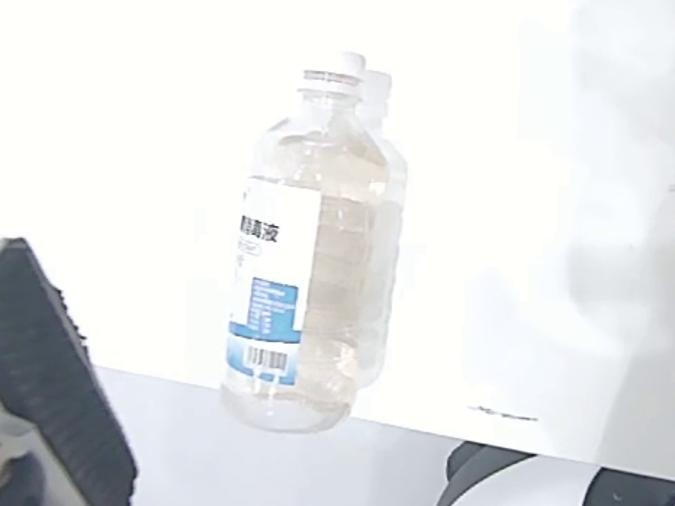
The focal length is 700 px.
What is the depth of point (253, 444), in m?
1.021
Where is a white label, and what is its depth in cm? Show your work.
Pixel: (275, 215)
Edges: (256, 378), (284, 186)
Span in the image = sqrt((284 - 256)^2 + (378 - 186)^2) = 194 px
Real span ≈ 8.9 cm
Distance from the camera = focal length * real span / span in the image = 700 * 8.9 / 194 = 32.1 cm
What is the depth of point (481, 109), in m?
0.353
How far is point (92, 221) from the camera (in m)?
0.396
